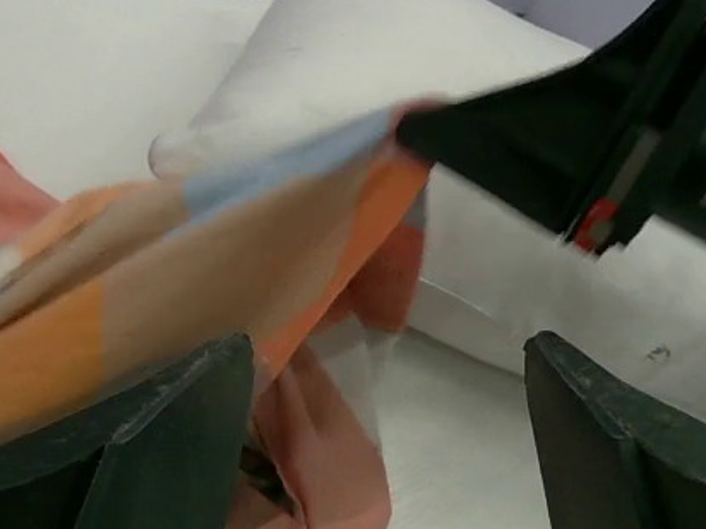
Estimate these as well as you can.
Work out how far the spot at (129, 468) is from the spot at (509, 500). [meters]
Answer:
0.409
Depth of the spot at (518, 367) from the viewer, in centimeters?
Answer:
48.9
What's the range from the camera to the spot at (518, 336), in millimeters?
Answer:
451
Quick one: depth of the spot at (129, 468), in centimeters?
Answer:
8.9
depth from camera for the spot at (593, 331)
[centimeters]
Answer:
44.3
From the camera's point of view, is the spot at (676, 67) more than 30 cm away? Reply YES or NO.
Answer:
NO
